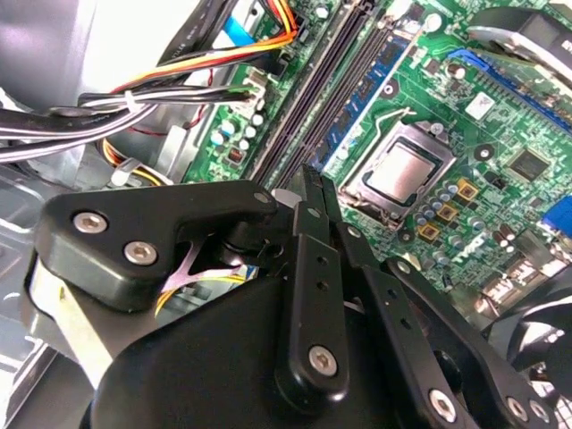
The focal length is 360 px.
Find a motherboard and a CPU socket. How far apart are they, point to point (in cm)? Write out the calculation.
Motherboard: at (433, 116), depth ≈ 20.9 cm
CPU socket: at (406, 161), depth ≈ 21.8 cm
Gap across the image ≈ 2.9 cm
Depth gap = 21.8 - 20.9 = 0.9 cm
Total distance = √(gap across the image² + depth gap²) = √(2.9² + 0.9²) = 3.0 cm
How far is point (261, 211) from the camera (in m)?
0.113
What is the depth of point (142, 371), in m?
0.056
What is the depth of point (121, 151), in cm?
24.6
